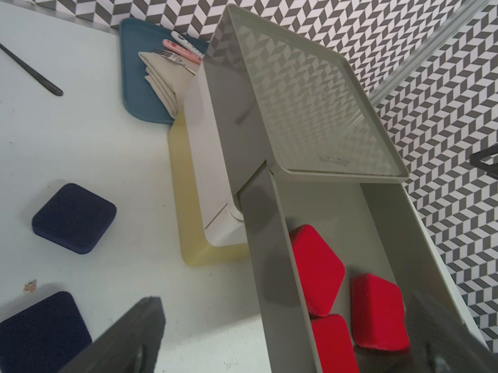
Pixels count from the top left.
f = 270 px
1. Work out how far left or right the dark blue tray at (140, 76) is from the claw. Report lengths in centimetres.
20.8 cm to the left.
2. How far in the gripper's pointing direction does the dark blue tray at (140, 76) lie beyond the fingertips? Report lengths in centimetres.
37.7 cm.
